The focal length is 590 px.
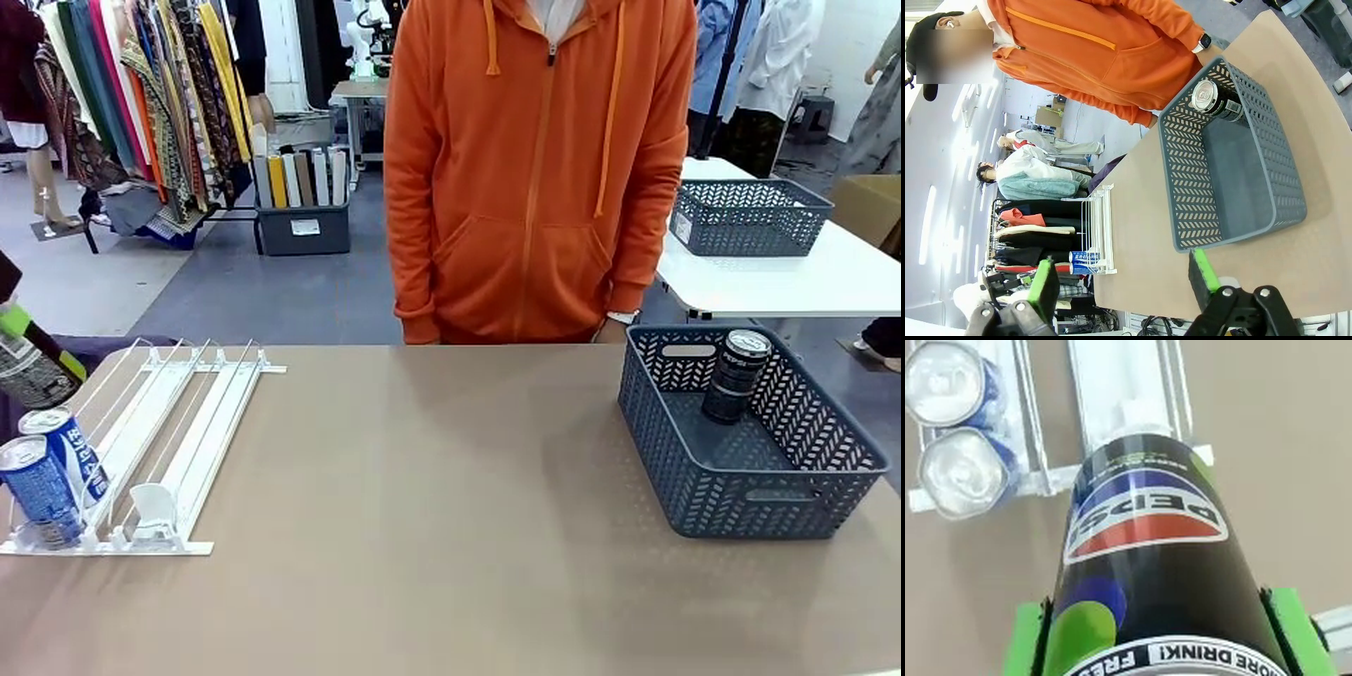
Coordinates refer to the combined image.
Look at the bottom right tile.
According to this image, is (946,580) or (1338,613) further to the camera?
(1338,613)

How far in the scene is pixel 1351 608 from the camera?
0.659 metres

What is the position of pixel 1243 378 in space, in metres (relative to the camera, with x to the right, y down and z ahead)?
(0.097, -0.108, 0.483)

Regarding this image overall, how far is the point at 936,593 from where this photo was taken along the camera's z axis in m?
0.471

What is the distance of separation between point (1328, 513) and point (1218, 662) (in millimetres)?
436

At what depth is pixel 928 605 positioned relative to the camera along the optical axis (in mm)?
471

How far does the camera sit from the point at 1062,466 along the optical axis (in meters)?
0.470

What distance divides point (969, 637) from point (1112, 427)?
8.33 inches

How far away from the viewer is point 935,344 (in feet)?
1.046

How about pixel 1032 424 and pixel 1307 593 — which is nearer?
pixel 1032 424

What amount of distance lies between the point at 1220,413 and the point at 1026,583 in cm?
21.2

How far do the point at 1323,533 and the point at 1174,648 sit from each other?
436 mm

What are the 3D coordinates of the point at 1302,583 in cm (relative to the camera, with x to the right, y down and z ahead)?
(15.3, 6.9, 50.8)

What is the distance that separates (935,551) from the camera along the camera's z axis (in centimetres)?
46.7

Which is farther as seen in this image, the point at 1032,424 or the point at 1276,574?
the point at 1276,574

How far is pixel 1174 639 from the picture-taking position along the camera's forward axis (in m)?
0.104

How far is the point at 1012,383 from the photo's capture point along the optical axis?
0.455 metres

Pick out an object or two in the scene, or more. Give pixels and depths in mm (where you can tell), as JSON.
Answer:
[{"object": "table", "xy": [1347, 367], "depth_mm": 493}, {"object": "glossy dark can", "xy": [1144, 528]}]
